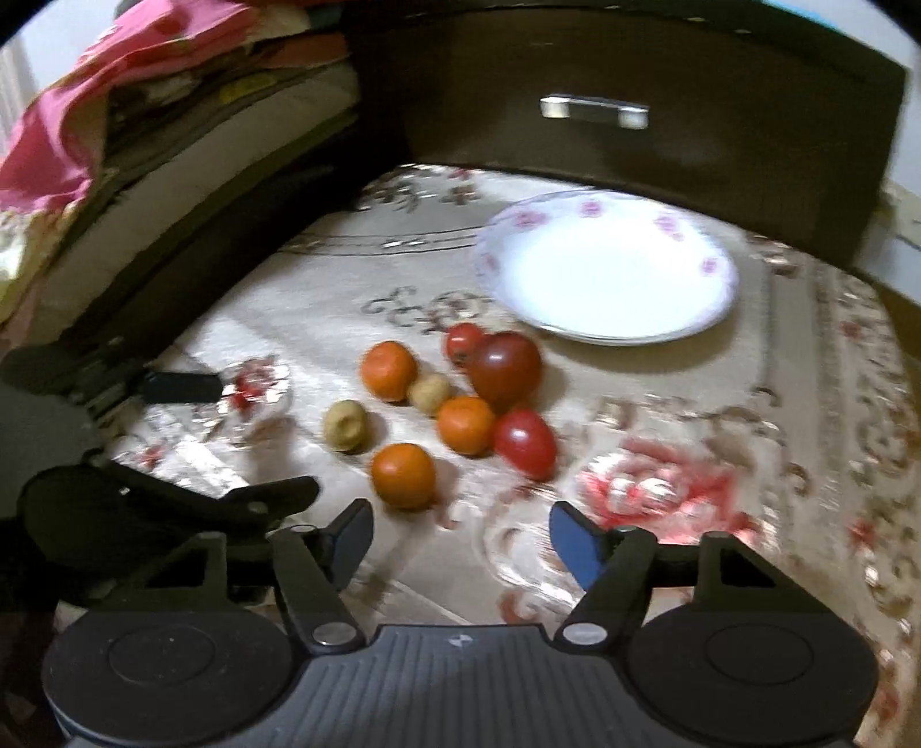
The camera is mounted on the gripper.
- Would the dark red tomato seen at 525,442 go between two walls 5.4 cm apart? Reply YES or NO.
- YES
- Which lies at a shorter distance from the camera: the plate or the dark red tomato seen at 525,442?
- the dark red tomato
